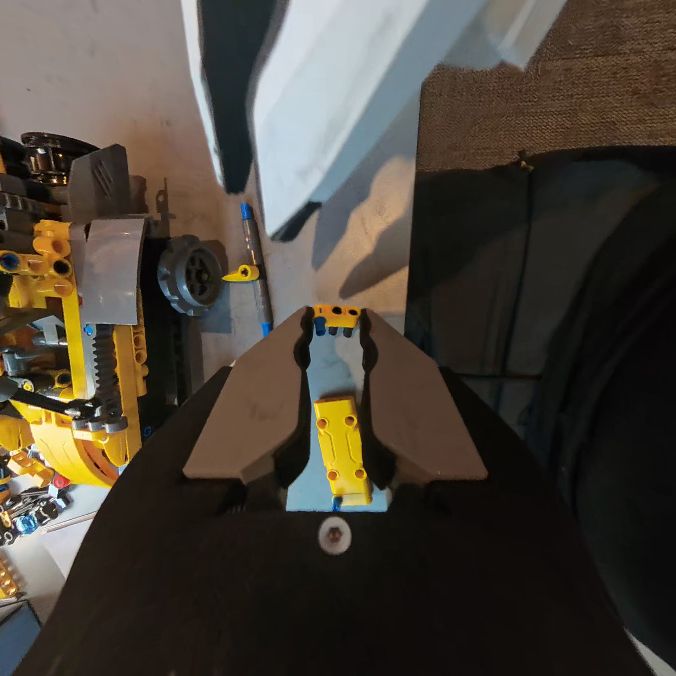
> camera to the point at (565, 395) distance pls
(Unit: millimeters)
202 mm.
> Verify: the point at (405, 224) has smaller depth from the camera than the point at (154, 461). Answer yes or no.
No.
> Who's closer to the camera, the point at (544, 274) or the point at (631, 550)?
The point at (631, 550).
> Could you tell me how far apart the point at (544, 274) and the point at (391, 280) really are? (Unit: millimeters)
149 mm.
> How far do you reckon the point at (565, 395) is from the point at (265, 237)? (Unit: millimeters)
228 mm.
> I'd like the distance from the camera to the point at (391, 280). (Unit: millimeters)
150 mm.
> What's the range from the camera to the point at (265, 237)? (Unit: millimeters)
157 mm.
